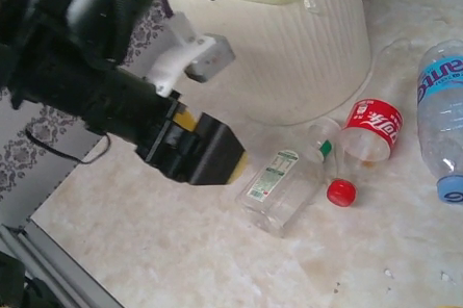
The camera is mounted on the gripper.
Is the red cap more than 3 inches wide, edge to edge? Yes or no?
no
distance from camera to the red cap? Round it. Tell me briefly.
The camera depth at the red cap is 18 inches.
